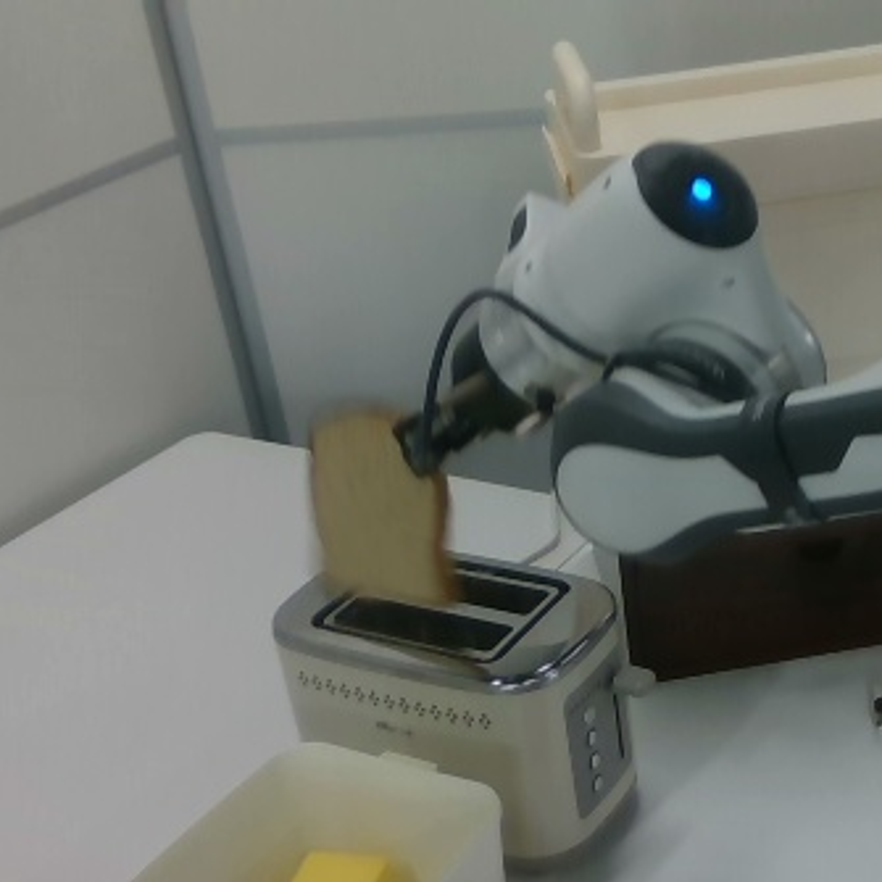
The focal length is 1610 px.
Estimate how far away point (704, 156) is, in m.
0.834
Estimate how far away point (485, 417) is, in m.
0.987
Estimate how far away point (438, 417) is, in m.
1.006
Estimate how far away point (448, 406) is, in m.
1.002
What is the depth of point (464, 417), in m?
0.999
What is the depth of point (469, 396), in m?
0.980
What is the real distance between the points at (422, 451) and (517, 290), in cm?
14.6
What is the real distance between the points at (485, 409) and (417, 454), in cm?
5.7
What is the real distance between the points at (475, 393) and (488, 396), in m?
0.011
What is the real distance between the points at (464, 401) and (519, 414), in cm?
3.7
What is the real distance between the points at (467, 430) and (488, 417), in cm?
4.9
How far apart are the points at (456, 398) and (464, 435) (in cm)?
4.8
